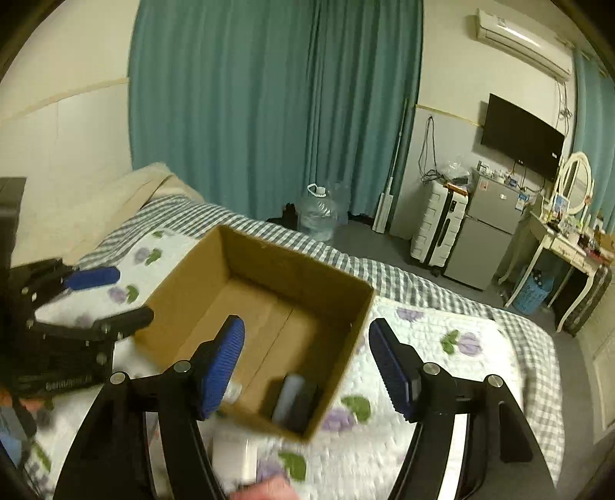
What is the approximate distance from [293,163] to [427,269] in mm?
1431

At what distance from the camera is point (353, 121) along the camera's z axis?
1.761 m

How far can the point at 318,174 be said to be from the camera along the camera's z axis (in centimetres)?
217.9

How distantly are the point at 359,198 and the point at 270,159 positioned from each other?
879mm

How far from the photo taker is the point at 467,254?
1395 mm

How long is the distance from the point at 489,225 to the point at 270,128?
1.692 metres

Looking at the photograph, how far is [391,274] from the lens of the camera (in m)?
0.428

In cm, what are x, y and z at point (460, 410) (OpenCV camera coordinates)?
(5.6, 5.6, 6.0)

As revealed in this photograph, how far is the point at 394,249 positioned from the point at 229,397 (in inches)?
72.07

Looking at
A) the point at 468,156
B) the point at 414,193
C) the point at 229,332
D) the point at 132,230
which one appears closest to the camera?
the point at 229,332

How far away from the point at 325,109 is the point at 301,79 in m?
0.364

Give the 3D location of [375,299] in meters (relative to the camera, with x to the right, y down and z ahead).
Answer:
(0.111, 0.067, 0.373)

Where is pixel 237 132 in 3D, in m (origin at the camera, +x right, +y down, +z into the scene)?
(-0.437, -0.786, 1.294)

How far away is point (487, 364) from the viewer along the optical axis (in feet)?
0.829

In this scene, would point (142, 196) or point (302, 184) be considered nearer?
point (142, 196)

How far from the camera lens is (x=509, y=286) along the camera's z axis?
58.93 inches

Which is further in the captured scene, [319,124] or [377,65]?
[319,124]

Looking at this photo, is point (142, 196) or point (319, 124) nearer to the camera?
point (142, 196)

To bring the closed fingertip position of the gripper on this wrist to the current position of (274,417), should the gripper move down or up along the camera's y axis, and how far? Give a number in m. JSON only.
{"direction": "down", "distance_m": 0.139}

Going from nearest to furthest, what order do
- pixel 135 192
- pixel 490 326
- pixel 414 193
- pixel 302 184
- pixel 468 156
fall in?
pixel 490 326, pixel 135 192, pixel 468 156, pixel 414 193, pixel 302 184

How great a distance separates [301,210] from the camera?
1597 millimetres

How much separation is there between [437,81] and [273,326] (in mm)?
2018

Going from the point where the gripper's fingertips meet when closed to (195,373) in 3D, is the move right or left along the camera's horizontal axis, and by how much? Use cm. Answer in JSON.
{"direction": "left", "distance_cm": 4.2}

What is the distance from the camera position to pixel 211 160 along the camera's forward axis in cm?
124.4

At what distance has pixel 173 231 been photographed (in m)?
0.466

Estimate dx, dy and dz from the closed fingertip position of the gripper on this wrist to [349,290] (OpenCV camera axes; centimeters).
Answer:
(5.0, 0.2, 15.0)

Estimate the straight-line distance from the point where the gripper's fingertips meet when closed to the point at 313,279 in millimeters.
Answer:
170
